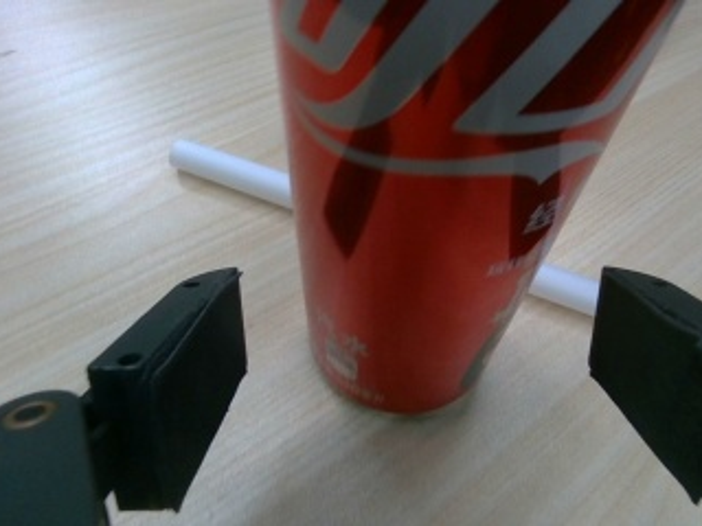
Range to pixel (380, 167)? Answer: Roughly 7.4 centimeters.
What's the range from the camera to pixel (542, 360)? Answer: Around 14.9 centimeters.
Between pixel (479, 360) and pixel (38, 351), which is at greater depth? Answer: Pixel (38, 351).
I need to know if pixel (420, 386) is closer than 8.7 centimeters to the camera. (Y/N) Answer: N
